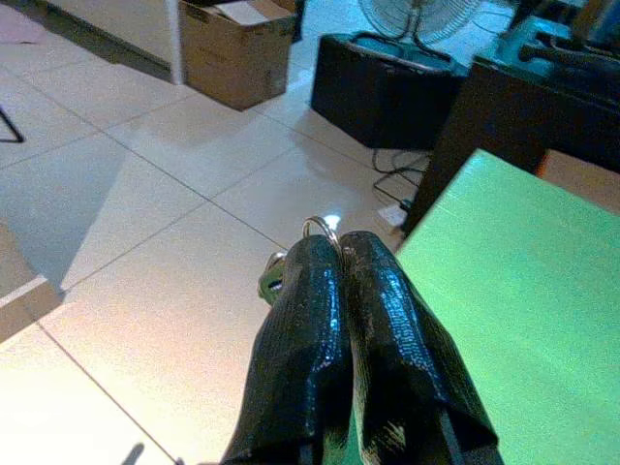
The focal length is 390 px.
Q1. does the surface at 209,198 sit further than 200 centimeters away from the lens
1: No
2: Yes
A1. 1: No

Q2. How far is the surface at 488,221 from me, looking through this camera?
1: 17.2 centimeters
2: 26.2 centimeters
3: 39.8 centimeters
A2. 3: 39.8 centimeters

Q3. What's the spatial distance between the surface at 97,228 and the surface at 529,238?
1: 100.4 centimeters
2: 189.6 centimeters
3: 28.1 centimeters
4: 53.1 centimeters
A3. 1: 100.4 centimeters

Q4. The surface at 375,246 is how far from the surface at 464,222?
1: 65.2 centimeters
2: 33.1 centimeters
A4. 2: 33.1 centimeters

